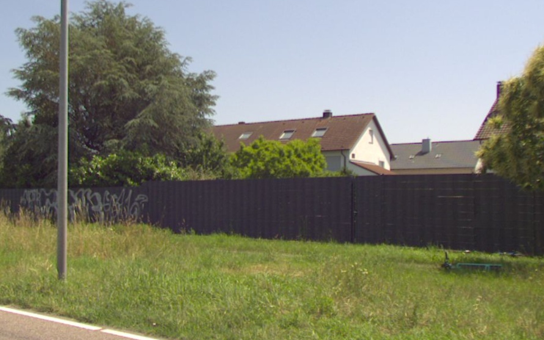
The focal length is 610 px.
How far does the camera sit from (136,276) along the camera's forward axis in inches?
356

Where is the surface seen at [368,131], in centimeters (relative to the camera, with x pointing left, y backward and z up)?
(-848, -5691, 337)

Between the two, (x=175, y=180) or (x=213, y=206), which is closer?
(x=213, y=206)

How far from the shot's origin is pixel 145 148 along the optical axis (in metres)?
25.7

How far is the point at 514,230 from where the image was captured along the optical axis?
16380 mm

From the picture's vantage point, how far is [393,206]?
59.6ft

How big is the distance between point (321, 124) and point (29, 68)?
34613 millimetres

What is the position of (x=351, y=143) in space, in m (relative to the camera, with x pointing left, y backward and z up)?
(-6.57, -53.56, 2.17)

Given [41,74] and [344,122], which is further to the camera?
[344,122]

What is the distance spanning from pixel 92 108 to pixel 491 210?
1918 cm

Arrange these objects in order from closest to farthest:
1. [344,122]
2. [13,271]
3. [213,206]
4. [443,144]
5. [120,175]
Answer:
[13,271] → [213,206] → [120,175] → [344,122] → [443,144]

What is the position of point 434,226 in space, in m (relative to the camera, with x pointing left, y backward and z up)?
(-4.36, -17.49, -1.51)

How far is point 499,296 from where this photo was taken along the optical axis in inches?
332

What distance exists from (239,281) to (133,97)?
1976 cm

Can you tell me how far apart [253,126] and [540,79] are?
5201 cm

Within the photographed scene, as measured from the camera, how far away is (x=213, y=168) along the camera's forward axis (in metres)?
30.6

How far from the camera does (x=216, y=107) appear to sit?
3365 centimetres

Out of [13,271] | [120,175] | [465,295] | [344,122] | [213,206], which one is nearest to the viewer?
[465,295]

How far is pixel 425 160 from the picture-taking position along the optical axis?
80.3 meters

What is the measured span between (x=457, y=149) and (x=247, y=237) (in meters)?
64.1

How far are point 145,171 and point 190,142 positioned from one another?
4543mm

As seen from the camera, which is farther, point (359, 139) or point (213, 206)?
point (359, 139)

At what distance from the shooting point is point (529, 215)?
1615 centimetres
